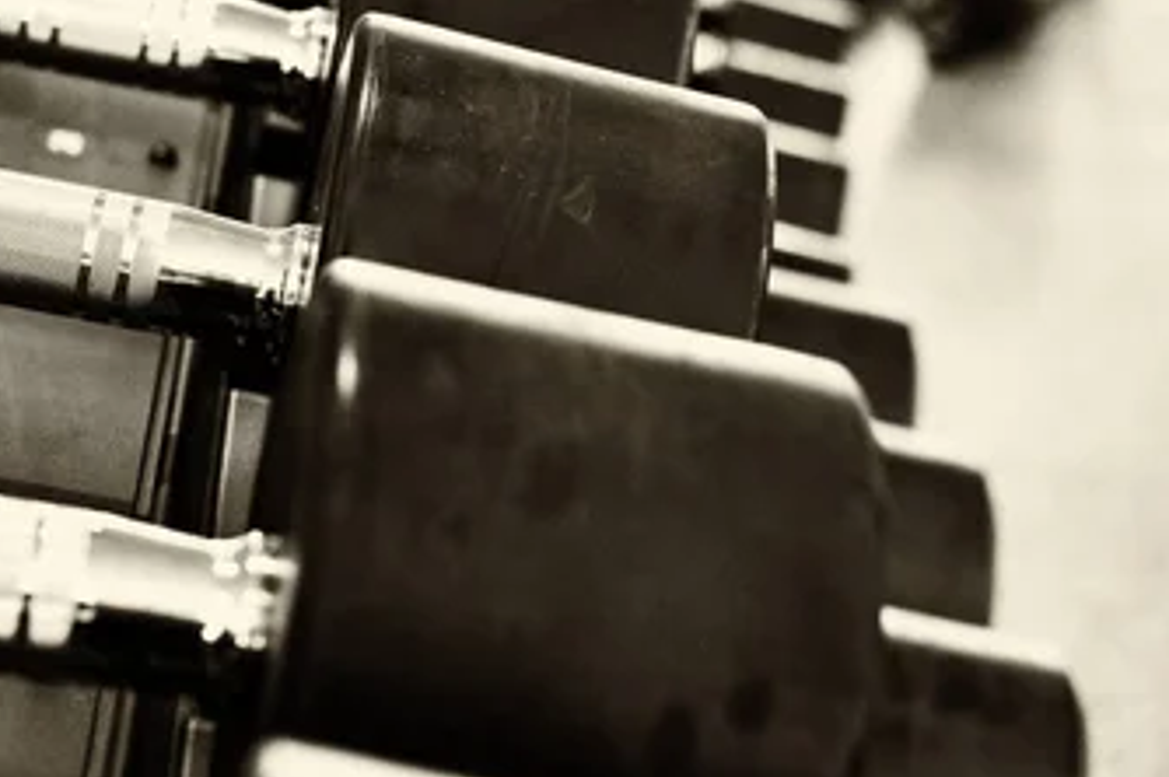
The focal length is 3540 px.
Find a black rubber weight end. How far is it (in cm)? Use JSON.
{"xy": [575, 554], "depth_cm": 60.5}
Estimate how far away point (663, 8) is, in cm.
82.5
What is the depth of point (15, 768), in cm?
67.9
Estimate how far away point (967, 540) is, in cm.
87.4
